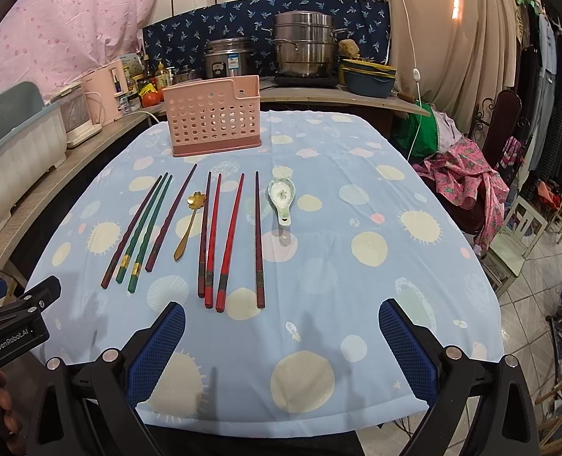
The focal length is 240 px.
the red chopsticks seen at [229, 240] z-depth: 269 millimetres
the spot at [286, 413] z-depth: 139 millimetres
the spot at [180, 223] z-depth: 296 millimetres
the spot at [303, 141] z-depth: 475 millimetres
